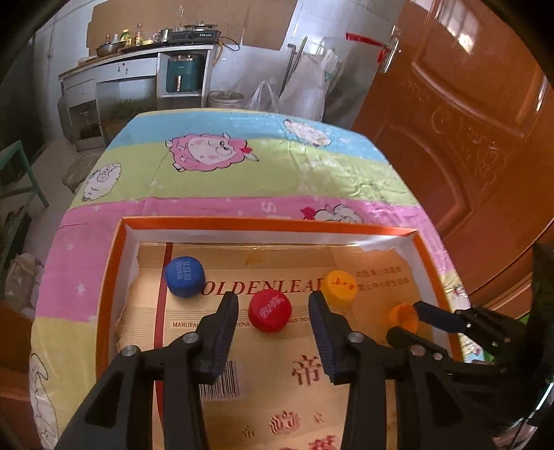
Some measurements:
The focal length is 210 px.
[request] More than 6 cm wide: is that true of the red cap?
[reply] No.
